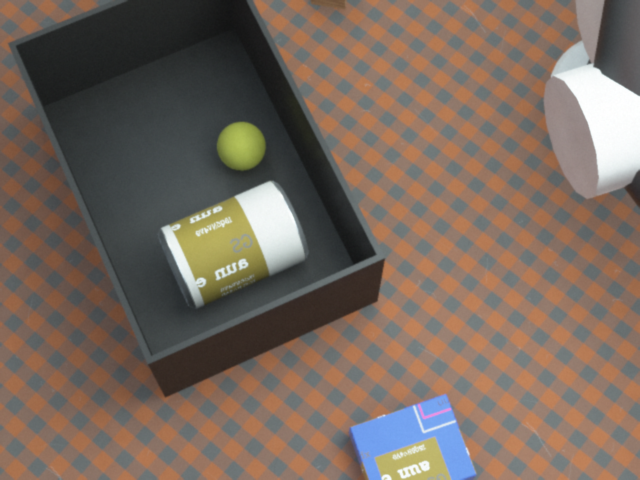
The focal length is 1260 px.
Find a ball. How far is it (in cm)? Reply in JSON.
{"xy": [241, 146], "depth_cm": 109.1}
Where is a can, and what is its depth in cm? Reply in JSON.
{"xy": [233, 244], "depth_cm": 102.8}
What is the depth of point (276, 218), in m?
1.034
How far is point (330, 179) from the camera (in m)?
1.032
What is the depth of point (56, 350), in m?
1.075
